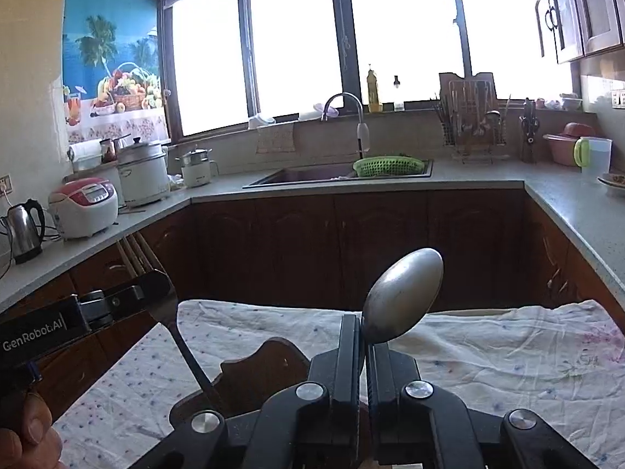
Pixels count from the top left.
<question>Tell me the width of the metal spoon at (x=403, y=295) in the real world. (Unit: cm) Format: JSON</question>
<answer>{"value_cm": 2.0}</answer>
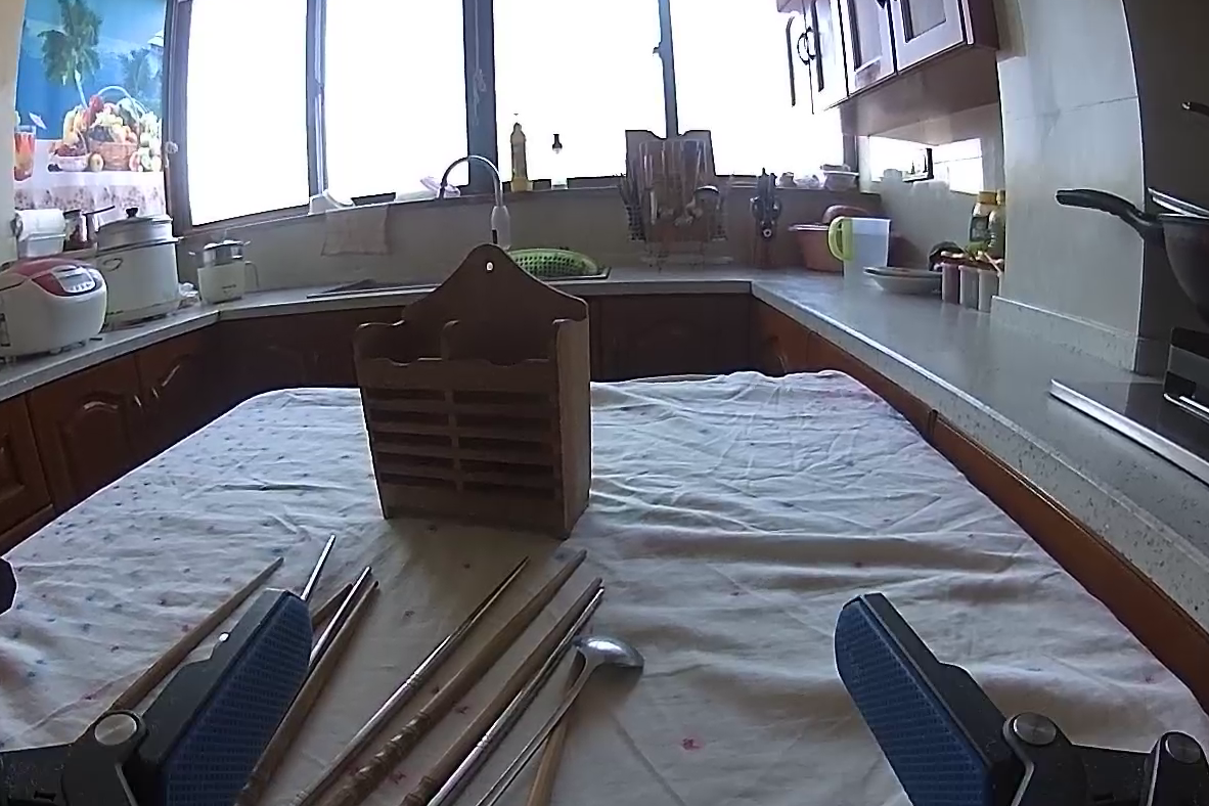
<question>Tell me the width of the wooden utensil holder at (x=474, y=387) in the real world. (Unit: cm) Format: JSON</question>
<answer>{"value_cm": 15.4}</answer>
